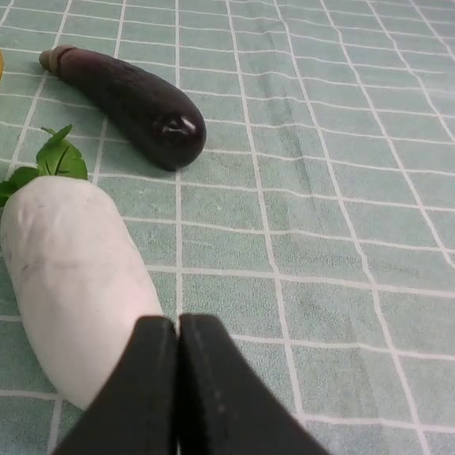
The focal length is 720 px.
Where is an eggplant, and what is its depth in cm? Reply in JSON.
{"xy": [155, 114], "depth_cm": 41.6}
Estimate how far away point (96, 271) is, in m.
0.271
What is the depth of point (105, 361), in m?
0.253
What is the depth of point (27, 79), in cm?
50.3
